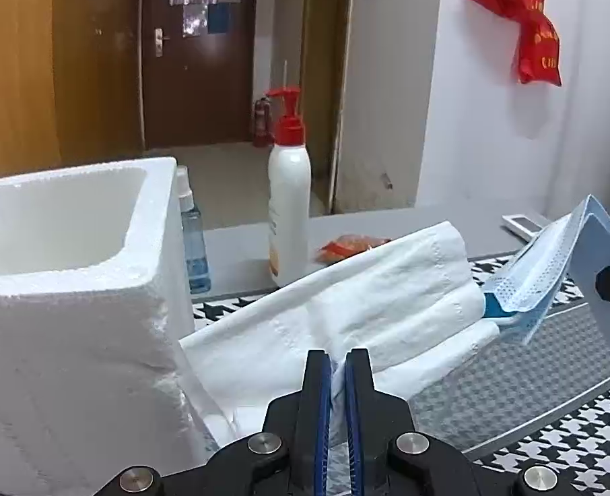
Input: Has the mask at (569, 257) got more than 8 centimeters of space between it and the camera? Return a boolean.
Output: true
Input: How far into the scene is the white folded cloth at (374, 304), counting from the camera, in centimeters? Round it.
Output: 14 centimeters
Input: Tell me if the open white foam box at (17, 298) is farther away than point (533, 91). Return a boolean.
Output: false
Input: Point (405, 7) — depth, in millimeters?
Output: 1395 millimeters
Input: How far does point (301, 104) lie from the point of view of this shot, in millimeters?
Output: 2785 millimeters
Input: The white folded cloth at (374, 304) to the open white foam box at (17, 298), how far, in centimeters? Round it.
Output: 14 centimeters
